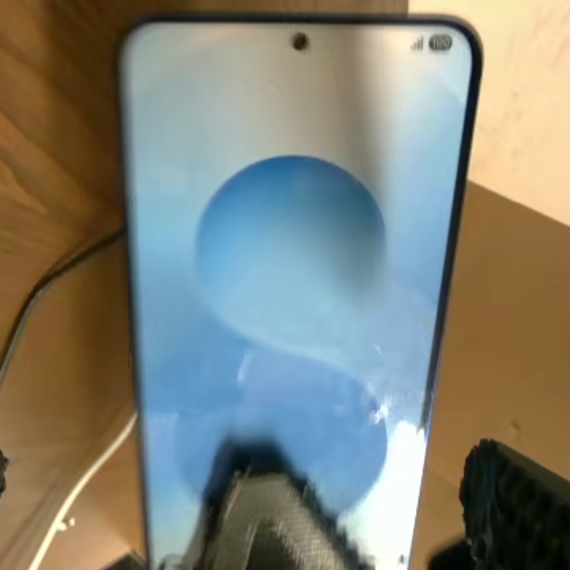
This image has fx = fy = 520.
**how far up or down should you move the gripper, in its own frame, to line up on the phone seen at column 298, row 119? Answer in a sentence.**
Jog 5.6 cm up.

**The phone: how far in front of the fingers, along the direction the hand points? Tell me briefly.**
Looks like 4.0 cm.

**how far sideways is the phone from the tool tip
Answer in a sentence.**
My estimate is 1.4 cm right.

